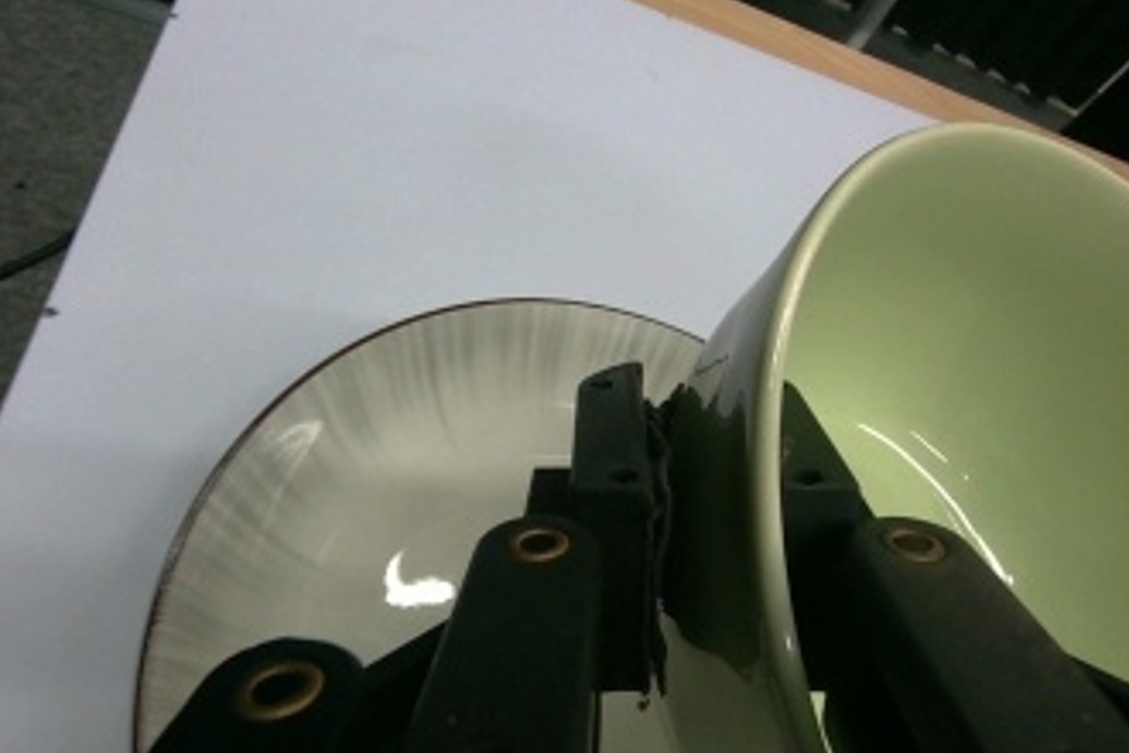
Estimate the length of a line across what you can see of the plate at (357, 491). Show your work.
Real span ≈ 12.7 cm
Edges: (134, 739), (564, 303)
Span in pixels = √((564 − 134)² + (739 − 303)²) = 612 px
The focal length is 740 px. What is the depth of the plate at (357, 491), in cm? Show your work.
Distance = focal length × real span ÷ span in pixels = 740 × 12.7 ÷ 612 = 15.4 cm
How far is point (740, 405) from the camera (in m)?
0.082
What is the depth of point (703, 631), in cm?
8.3
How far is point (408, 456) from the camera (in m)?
0.175
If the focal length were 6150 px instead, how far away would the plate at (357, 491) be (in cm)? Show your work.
Distance = focal length × real span ÷ span in pixels = 6150 × 12.7 ÷ 612 = 127.6 cm
